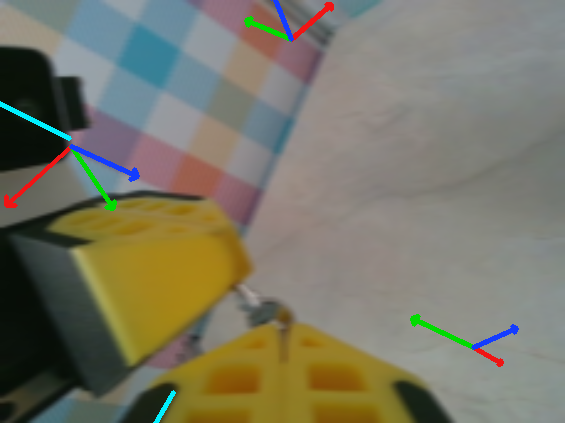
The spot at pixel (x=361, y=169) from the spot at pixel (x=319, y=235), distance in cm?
10.6 cm

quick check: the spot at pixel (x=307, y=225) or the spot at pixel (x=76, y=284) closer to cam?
the spot at pixel (x=76, y=284)

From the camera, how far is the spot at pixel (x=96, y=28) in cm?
60.3 cm

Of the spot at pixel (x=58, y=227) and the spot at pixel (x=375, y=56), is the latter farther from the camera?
yep

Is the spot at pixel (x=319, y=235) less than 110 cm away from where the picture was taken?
yep

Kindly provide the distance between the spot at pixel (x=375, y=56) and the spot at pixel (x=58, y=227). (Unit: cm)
54.9 cm

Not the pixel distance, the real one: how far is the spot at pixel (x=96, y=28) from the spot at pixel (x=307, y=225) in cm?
50.7 cm

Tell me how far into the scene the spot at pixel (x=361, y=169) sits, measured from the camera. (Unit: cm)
45.6 cm

